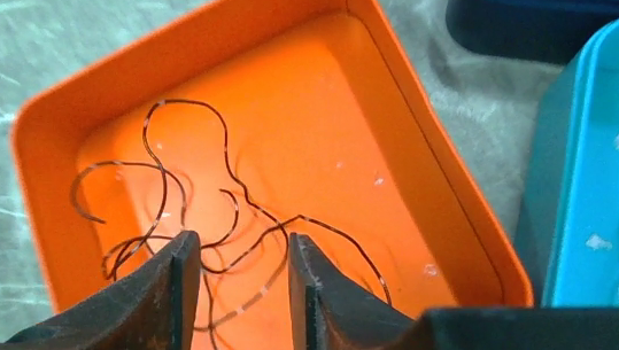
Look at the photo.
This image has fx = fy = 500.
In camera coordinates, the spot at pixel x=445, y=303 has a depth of 24 cm.
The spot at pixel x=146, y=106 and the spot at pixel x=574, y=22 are 22 cm apart.
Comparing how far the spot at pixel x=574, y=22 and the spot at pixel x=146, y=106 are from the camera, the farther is the spot at pixel x=146, y=106.
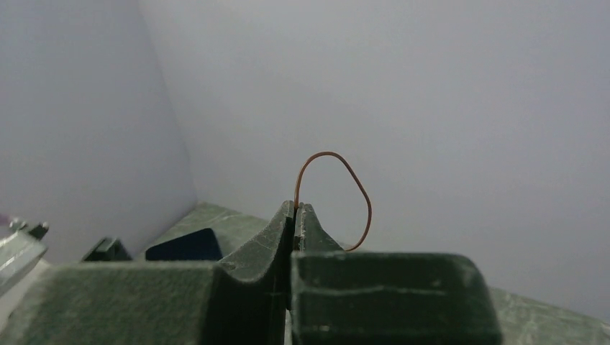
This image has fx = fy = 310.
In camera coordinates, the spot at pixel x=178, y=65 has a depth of 86 cm.
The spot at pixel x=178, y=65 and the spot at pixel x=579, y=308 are 112 cm apart.
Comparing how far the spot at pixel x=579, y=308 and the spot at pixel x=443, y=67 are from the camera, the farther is the spot at pixel x=579, y=308.
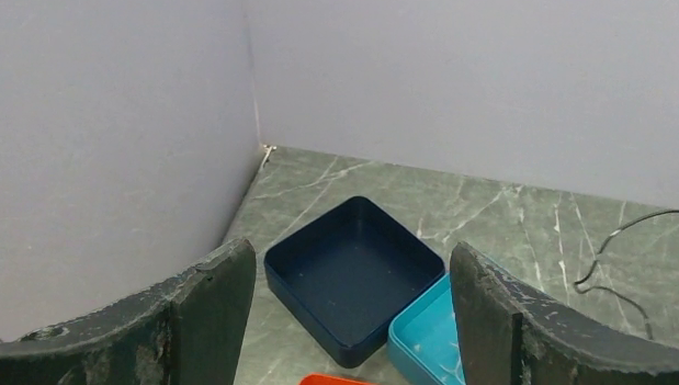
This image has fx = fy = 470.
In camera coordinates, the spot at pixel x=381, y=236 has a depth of 72 cm.
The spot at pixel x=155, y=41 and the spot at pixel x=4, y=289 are 27 cm apart.
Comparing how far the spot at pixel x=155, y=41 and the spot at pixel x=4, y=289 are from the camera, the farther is the spot at pixel x=155, y=41.
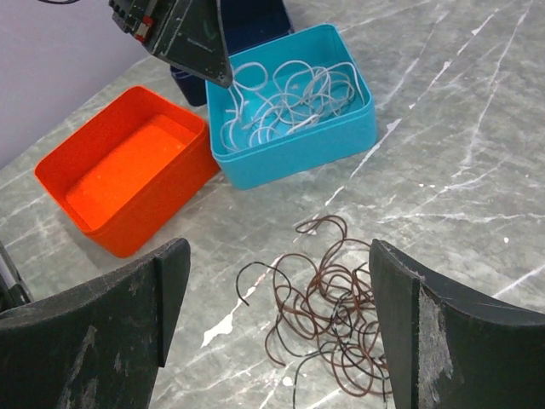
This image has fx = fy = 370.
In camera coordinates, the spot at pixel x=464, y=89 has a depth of 42 cm.
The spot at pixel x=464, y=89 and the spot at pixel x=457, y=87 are 1 cm apart.
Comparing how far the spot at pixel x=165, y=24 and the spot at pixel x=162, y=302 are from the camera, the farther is the spot at pixel x=165, y=24.
